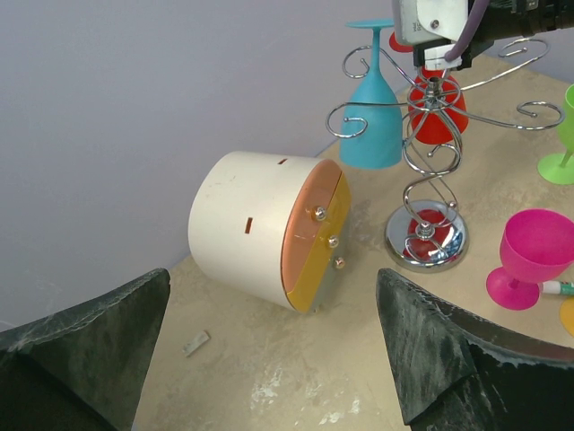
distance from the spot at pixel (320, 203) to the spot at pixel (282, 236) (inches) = 3.6
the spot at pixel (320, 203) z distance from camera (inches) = 19.9
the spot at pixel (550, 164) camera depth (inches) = 25.7
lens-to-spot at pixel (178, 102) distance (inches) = 23.3
